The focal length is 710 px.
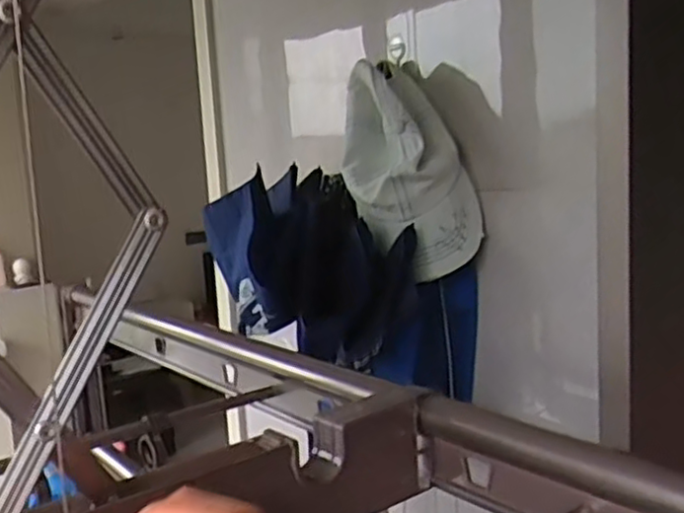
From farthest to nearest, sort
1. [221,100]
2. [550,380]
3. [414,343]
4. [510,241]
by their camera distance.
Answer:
[221,100] > [550,380] > [510,241] > [414,343]

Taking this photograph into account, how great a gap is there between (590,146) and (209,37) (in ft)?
2.93

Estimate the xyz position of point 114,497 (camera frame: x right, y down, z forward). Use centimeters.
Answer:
(-11.3, 12.1, 35.7)

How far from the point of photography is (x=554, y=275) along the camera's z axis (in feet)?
3.33

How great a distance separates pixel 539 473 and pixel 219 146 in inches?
46.33

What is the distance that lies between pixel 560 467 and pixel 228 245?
0.76m

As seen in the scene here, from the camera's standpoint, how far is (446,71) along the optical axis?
1.03 metres

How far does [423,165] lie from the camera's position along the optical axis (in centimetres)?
87.8

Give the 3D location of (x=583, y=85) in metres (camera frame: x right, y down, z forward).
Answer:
(0.282, -0.200, 0.833)

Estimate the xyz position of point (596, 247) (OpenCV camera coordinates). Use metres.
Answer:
(0.306, -0.011, 0.856)

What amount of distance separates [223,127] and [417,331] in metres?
0.72

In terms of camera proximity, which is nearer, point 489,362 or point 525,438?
point 525,438

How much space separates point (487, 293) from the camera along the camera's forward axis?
122.0 cm

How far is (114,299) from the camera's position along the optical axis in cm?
34.1

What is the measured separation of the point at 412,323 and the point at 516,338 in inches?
13.53

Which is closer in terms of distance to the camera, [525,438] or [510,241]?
[525,438]

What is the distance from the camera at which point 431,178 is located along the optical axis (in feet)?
2.83

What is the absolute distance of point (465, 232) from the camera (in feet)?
3.13

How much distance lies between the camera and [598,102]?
799 millimetres

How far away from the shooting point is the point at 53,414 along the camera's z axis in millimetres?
329

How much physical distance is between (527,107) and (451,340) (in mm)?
340

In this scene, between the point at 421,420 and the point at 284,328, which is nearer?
the point at 421,420

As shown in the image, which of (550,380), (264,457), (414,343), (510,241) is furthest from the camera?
(550,380)
